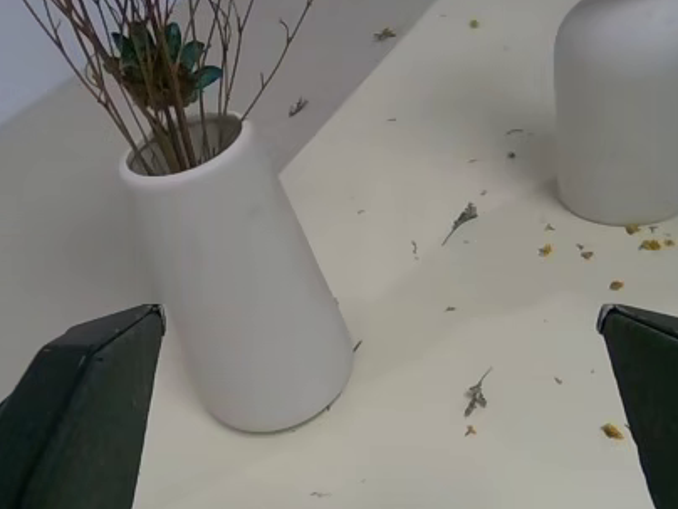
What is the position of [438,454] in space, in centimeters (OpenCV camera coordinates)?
(4.3, 8.7, 28.3)

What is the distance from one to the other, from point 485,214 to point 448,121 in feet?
0.395

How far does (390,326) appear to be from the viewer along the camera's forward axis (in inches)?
13.71

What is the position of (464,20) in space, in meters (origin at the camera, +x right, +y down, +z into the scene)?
(0.119, -0.222, 0.639)

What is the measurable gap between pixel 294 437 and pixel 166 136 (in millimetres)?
147

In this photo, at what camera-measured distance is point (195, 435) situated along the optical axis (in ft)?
1.042

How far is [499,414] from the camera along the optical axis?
292 mm

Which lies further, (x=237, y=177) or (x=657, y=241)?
(x=657, y=241)

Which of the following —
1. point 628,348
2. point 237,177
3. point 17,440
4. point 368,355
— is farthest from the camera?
point 368,355

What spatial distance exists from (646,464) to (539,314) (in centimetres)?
24.7

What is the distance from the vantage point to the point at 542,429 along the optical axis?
28.1cm

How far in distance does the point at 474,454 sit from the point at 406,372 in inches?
2.21

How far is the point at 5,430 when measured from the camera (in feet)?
0.213

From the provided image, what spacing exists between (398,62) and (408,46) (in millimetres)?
34

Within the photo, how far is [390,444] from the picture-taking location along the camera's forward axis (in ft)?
0.957

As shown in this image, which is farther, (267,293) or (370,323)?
(370,323)

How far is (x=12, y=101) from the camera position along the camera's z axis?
27.72 inches

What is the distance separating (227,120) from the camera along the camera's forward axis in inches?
10.40

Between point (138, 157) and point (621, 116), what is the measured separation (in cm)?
23.0

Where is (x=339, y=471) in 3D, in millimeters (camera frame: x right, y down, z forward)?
(0, 96, 286)

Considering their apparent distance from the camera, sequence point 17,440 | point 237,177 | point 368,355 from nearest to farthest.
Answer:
point 17,440, point 237,177, point 368,355

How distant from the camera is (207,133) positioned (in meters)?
0.269

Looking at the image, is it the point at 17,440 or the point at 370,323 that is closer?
the point at 17,440
